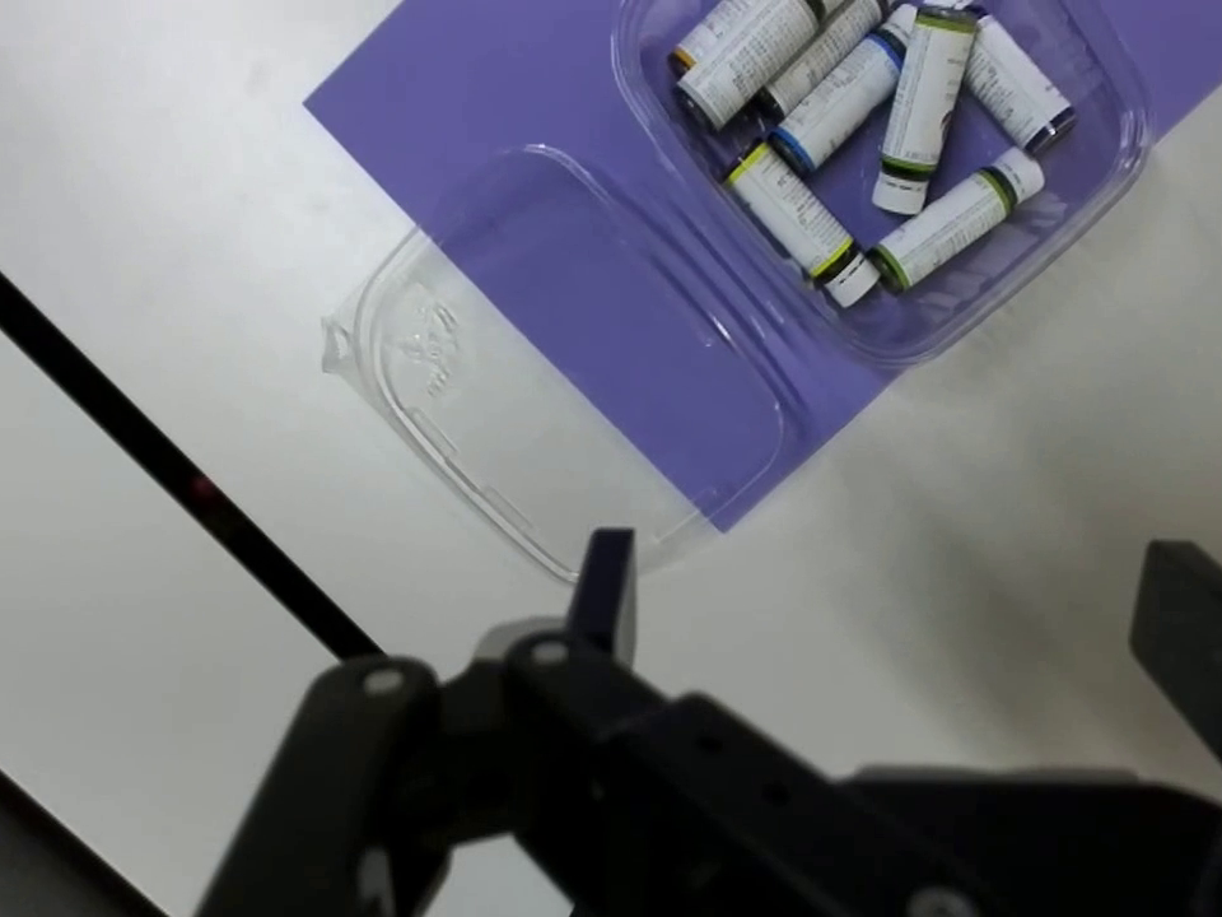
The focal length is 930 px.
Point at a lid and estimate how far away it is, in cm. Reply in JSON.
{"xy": [612, 424], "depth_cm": 42.6}
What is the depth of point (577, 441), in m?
0.426
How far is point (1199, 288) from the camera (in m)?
0.432
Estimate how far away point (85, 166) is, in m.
0.395
